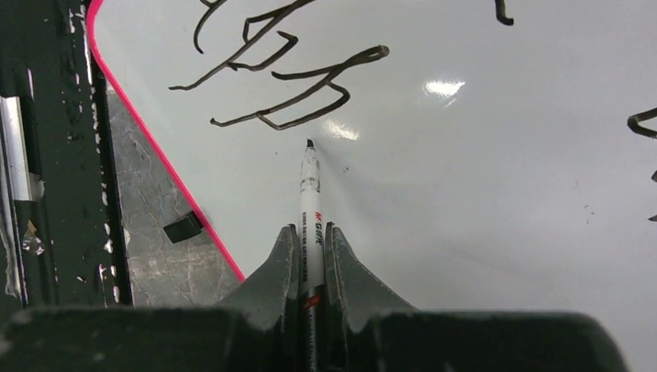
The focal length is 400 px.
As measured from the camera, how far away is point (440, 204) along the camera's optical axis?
17.4 cm

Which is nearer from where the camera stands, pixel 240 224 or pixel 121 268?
pixel 240 224

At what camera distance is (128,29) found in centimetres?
22.3

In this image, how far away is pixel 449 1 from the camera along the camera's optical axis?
14.5 cm

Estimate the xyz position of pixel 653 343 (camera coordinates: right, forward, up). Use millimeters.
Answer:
(126, 154, -61)

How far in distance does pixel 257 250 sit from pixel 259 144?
0.221ft

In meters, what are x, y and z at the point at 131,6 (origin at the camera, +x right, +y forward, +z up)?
(-0.108, 0.216, 0.099)

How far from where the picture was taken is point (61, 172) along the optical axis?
0.862 ft

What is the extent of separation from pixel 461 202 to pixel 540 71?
0.192 ft

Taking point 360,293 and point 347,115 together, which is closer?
point 360,293

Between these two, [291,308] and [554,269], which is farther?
[554,269]

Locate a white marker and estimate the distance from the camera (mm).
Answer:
(309,189), 158 mm

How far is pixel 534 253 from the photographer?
0.163m

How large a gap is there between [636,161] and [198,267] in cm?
25.0

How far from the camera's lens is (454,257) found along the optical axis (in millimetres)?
180

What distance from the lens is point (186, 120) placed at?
22.7 cm

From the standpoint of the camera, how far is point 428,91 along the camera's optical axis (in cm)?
16.0

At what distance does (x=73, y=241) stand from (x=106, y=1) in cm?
15.6
